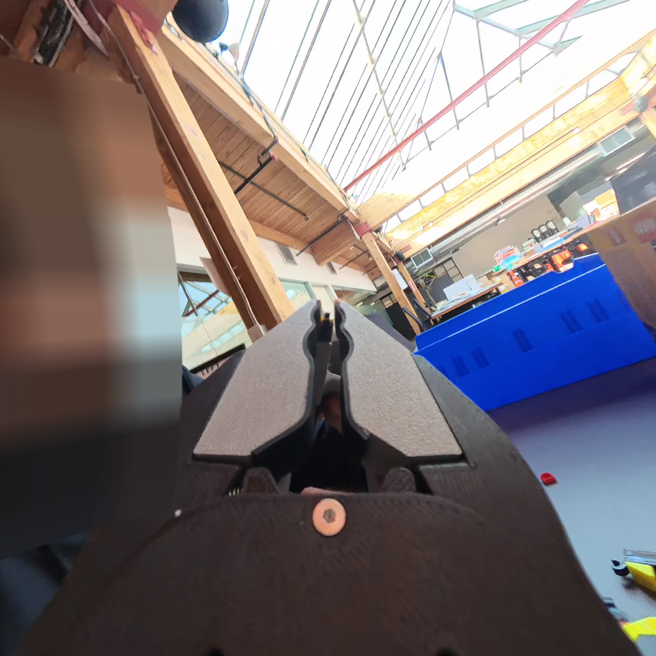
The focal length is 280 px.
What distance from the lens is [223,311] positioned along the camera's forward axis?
3977 mm

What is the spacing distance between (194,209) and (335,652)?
146.2cm

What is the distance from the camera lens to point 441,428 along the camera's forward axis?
7.0 cm

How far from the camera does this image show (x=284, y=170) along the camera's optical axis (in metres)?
3.662

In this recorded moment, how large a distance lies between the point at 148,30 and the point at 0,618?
7.559 feet

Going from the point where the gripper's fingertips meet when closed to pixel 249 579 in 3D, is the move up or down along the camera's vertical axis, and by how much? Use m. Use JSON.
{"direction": "down", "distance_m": 0.053}

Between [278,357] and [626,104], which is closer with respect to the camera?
[278,357]

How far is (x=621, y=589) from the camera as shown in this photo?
120mm

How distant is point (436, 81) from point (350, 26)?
229.8 centimetres

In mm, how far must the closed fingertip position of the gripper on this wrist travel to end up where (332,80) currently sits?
5099

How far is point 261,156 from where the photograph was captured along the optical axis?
2.932 m

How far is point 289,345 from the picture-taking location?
0.099m

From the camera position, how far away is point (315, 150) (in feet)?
14.576

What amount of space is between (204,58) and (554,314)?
2952 mm

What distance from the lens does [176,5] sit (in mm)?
1478

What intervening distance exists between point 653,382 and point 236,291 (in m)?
1.211

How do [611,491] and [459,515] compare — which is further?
[611,491]

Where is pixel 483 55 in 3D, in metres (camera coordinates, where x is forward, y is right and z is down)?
(4.751, 2.680, -4.709)

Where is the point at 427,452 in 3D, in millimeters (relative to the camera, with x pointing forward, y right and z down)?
(65, 23, 29)

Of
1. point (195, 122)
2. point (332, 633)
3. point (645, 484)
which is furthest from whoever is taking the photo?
point (195, 122)

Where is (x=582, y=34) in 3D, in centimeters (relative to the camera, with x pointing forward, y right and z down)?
(437.2, 404.6, -465.9)

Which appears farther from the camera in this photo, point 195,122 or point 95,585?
point 195,122

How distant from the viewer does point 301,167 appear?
132.66 inches

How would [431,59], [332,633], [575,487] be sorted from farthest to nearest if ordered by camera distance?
[431,59], [575,487], [332,633]

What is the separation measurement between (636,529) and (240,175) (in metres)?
4.018

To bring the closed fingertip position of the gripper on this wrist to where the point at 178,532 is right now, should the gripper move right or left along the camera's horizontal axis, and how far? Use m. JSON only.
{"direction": "left", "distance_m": 0.025}

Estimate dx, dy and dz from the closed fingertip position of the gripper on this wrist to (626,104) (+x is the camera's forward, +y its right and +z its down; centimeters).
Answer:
(465.3, 520.6, -389.7)
